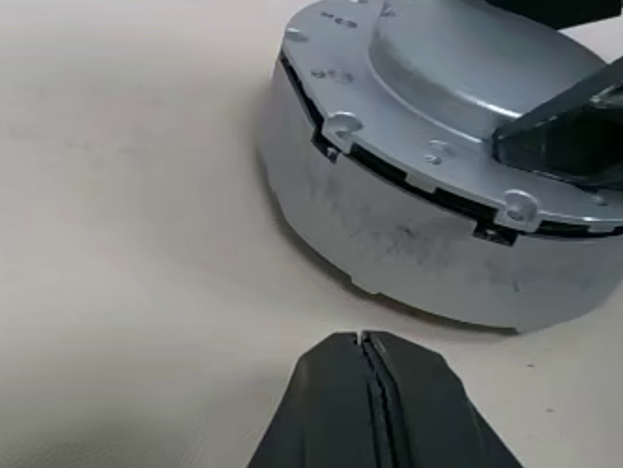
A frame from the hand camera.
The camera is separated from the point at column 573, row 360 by 0.154 meters.
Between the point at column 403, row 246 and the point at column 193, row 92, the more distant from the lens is the point at column 193, row 92.
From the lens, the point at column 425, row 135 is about 0.141 meters away.
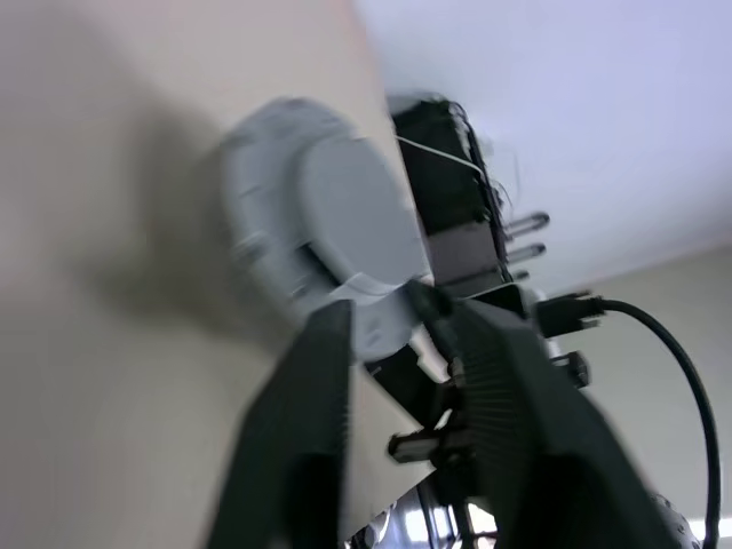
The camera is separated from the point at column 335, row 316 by 0.081 meters.
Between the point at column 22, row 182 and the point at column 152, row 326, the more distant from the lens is the point at column 152, row 326.
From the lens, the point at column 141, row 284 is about 0.146 meters away.
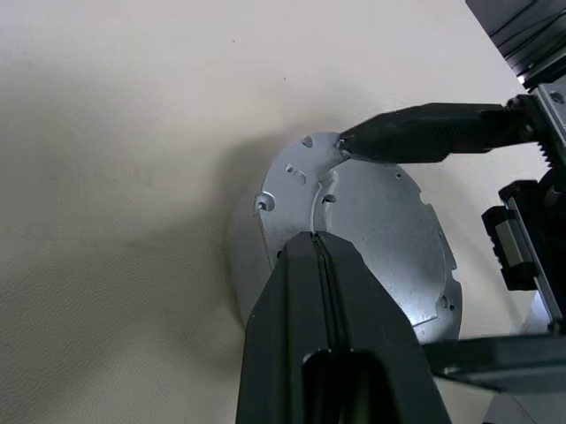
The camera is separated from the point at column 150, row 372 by 0.101 meters.
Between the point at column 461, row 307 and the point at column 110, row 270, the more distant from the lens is the point at column 461, row 307.
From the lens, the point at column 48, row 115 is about 0.110 meters away.
